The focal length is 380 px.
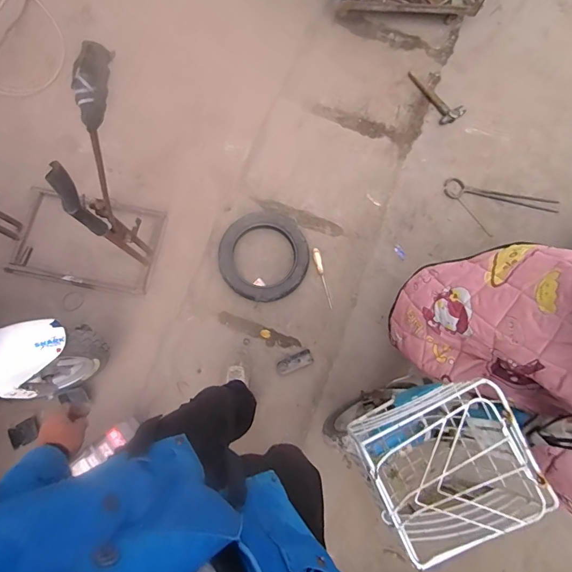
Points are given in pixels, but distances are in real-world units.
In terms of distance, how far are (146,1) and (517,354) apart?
2215 millimetres

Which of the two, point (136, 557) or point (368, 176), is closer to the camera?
point (136, 557)

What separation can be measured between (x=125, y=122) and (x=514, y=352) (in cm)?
171.1

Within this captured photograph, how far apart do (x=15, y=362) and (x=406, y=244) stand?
1.46 meters

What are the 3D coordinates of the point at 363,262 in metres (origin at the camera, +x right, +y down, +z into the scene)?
(0.313, -0.101, 1.587)

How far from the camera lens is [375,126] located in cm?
173.7

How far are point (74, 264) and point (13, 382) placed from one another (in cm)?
58.5

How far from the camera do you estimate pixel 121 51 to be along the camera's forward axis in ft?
5.62

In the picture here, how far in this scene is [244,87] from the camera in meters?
1.76

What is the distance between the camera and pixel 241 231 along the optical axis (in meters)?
1.56

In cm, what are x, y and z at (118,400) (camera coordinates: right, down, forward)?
(-63.9, 43.0, 146.0)

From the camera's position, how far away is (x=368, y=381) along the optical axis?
1.57 m

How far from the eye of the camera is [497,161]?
1741 mm

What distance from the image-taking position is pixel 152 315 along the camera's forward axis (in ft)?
5.02

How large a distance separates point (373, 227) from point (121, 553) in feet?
4.90

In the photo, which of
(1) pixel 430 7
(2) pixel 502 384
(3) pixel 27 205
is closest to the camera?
(2) pixel 502 384

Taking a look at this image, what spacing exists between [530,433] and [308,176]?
1.22 metres

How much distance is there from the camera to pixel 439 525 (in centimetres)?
89.5

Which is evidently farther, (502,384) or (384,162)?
(384,162)

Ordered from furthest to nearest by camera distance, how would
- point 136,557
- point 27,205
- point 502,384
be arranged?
point 27,205, point 502,384, point 136,557

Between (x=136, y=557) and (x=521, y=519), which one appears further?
(x=521, y=519)

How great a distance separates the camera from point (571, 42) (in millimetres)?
1838

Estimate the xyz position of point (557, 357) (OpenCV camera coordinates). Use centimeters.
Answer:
(53.0, 13.6, 80.4)
